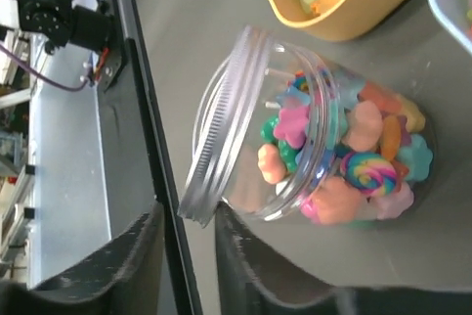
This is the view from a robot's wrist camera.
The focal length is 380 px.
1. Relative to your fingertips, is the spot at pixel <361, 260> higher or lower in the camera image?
In the camera image, the spot at pixel <361, 260> appears lower than the fingertips.
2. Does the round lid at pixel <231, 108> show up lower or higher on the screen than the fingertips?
In the camera image, the round lid at pixel <231, 108> appears higher than the fingertips.
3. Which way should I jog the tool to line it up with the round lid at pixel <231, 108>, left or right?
Easy: right.
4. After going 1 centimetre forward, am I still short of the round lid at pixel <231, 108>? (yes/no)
yes
